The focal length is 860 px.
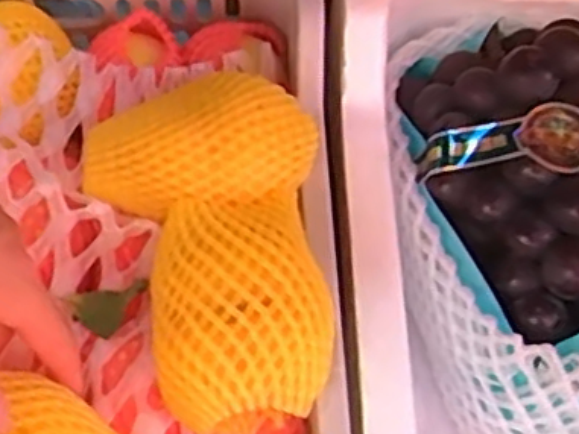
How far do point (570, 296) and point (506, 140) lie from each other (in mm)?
85

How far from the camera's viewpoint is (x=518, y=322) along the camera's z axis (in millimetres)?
430

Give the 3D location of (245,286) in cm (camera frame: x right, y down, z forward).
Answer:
(-1.9, 3.0, 37.3)

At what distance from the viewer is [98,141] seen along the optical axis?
1.411 ft

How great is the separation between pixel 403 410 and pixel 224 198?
13.2 cm

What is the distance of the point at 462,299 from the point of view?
43.4 cm

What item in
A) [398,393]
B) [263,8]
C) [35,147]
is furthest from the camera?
[263,8]

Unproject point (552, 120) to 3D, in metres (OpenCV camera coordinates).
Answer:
(0.133, -0.049, 0.438)

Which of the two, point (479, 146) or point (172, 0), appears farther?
point (172, 0)

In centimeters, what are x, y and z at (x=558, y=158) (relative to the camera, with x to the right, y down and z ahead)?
(13.3, -2.9, 42.9)

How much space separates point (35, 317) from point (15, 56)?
192mm

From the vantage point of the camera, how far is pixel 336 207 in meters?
0.45

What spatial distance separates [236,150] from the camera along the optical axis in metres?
0.41

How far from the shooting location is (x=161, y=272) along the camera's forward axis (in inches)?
15.71

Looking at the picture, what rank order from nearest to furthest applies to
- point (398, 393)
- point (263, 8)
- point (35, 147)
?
point (398, 393) → point (35, 147) → point (263, 8)

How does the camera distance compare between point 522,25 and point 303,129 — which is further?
point 522,25

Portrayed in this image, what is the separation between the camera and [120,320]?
1.419 ft

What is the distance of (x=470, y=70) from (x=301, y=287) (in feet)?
0.57

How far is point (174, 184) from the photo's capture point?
1.366 ft

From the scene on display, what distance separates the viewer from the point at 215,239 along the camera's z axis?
393 mm

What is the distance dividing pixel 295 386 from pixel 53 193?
15.0cm

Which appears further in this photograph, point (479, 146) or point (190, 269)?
point (479, 146)

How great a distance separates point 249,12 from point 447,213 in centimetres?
17.8
